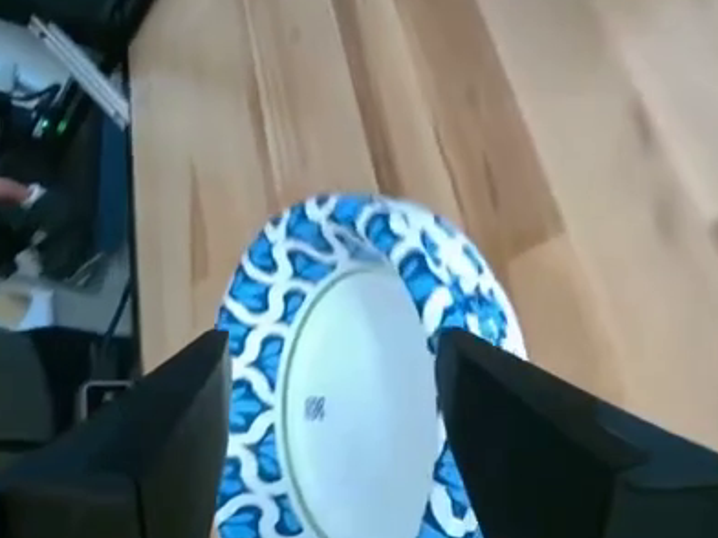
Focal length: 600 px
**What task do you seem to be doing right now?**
I seem to be reaching for a blue and white patterned dish with my gripper.

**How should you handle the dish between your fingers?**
Gently, gripping it by its rim

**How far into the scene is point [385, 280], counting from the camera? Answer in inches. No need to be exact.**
About 11 in.

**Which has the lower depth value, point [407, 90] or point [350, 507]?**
Point [350, 507].

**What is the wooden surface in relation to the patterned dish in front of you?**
It's underneath the dish

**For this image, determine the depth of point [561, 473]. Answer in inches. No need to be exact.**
About 3 in.

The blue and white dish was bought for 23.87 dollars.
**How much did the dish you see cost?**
The dish cost 23.87 dollars.

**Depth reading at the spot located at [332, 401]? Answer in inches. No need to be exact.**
About 11 in.

